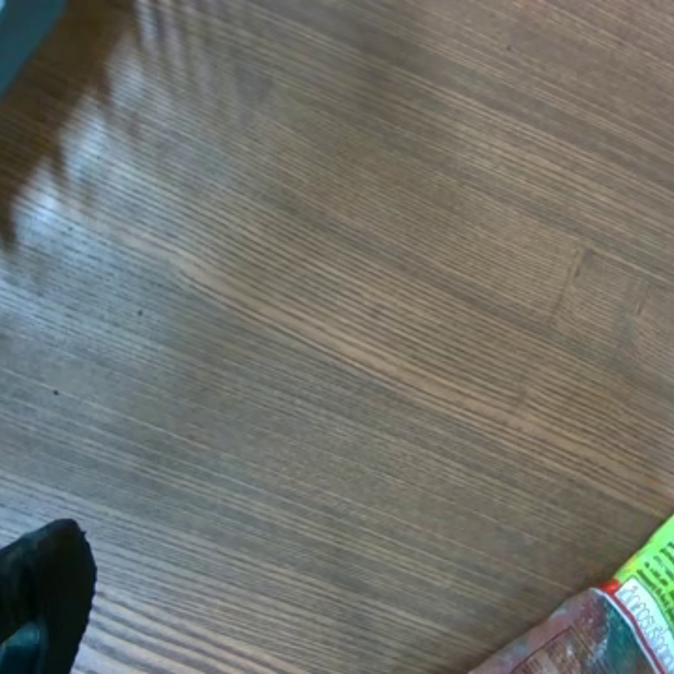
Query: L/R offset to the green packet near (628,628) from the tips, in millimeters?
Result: right by 97mm
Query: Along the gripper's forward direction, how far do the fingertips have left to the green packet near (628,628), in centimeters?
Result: 10.5cm
